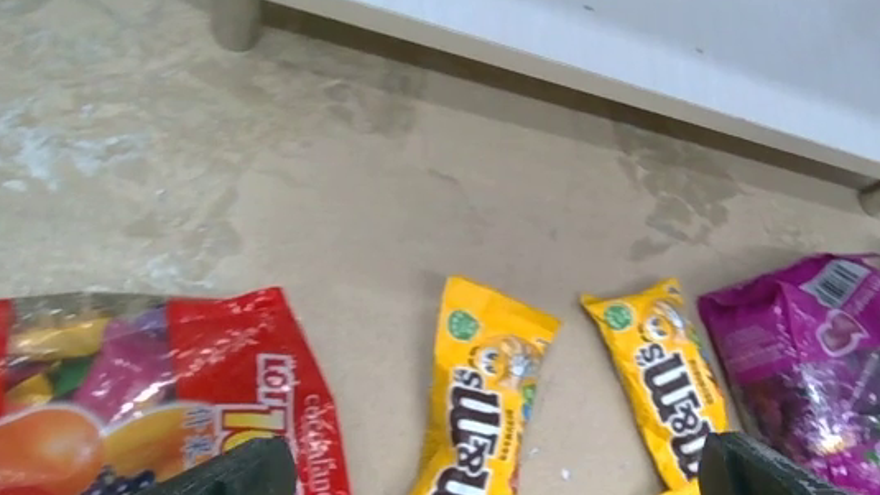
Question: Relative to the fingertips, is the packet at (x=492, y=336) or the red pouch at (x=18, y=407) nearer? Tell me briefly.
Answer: the red pouch

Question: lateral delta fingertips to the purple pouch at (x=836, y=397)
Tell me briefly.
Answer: It's 0.170 metres to the right.

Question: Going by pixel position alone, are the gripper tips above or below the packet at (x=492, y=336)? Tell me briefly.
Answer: The gripper tips appear below the packet at (x=492, y=336) in the photo.

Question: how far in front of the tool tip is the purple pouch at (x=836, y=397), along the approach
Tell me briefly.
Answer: Still 0.147 metres.

